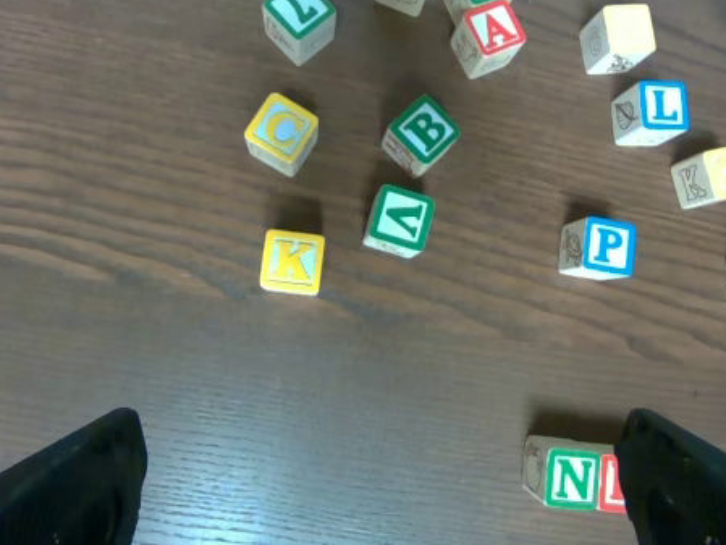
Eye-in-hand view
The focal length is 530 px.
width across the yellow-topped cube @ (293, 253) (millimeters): 29
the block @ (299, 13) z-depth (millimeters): 285
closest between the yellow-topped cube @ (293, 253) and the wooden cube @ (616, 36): yellow-topped cube
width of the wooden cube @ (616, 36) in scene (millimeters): 42
